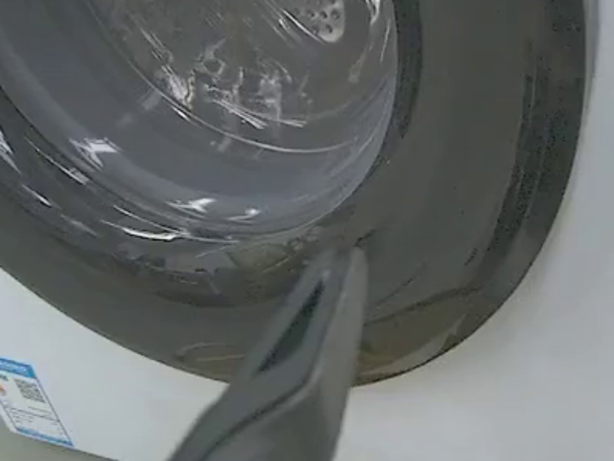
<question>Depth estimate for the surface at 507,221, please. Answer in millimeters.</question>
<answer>approximately 346 millimeters</answer>
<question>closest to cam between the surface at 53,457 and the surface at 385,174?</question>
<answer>the surface at 385,174</answer>
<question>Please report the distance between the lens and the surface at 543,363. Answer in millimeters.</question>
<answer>approximately 447 millimeters</answer>
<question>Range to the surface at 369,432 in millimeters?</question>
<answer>approximately 562 millimeters</answer>
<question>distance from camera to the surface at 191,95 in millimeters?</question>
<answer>approximately 526 millimeters</answer>
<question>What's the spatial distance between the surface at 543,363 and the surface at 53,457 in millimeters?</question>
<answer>approximately 550 millimeters</answer>
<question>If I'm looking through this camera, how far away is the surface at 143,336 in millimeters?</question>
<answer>approximately 539 millimeters</answer>
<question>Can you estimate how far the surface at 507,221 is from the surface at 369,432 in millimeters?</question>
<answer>approximately 268 millimeters</answer>
